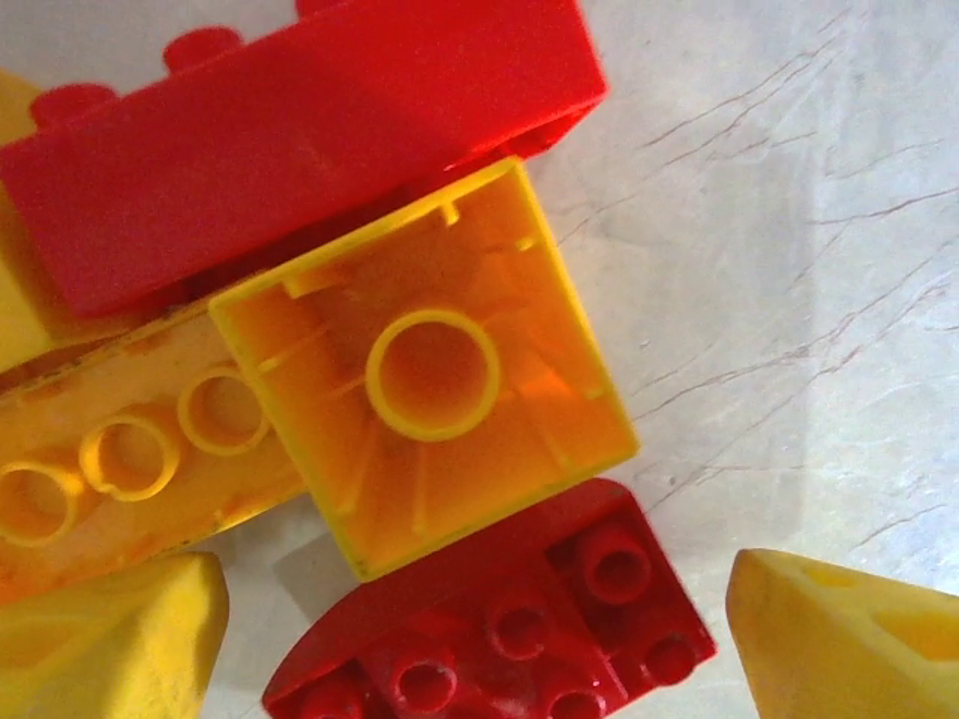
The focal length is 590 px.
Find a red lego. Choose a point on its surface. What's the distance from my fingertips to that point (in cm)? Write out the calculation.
Where the fingertips would meet: pixel (475, 584), depth ≈ 9.3 cm
Red lego: pixel (271, 135), depth ≈ 6.1 cm
Forward = object depth - fingertip depth = 6.1 - 9.3 = -3.2 cm
Right of the fingertips ≈ -2.2 cm
Down from the fingertips ≈ -5.9 cm
Distance = √(forward² + right² + down²) = √((-3.2)² + (-2.2)² + (-5.9)²) = 7.1 cm
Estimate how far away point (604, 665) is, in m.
0.085
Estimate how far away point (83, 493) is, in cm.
8.6
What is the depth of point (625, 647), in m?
0.086
